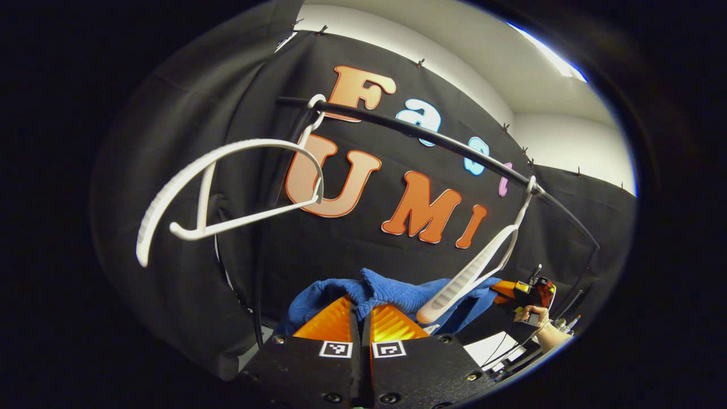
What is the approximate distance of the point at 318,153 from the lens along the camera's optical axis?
23.69 inches

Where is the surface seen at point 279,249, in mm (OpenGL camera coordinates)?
(-360, -205, -709)

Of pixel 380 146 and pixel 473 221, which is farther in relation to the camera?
pixel 473 221

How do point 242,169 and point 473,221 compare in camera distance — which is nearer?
point 242,169

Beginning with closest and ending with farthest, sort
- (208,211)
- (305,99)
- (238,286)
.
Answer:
(305,99) → (208,211) → (238,286)

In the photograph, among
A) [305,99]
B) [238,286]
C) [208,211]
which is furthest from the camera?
[238,286]

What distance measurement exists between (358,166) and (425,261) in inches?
23.23

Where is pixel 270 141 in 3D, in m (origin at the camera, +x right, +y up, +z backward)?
(-0.089, 0.073, -0.150)

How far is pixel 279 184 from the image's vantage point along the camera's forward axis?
0.768 ft

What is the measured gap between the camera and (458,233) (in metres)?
0.826

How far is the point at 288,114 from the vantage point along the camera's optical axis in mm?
554

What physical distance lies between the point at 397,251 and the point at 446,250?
28.2cm

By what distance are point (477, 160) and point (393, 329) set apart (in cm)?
24.1

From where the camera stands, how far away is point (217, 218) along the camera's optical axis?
53.3 centimetres

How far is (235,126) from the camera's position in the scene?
497 mm

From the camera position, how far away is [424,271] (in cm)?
83.1

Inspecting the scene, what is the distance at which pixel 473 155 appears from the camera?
0.203 m

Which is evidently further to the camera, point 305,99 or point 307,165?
point 307,165

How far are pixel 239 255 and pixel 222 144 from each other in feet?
1.837

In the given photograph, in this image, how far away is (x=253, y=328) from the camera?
75.6 centimetres

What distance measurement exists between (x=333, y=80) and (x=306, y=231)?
700 mm

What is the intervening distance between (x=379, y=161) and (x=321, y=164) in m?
0.217

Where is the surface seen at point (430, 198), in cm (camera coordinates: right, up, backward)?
(29.5, 4.6, -74.6)
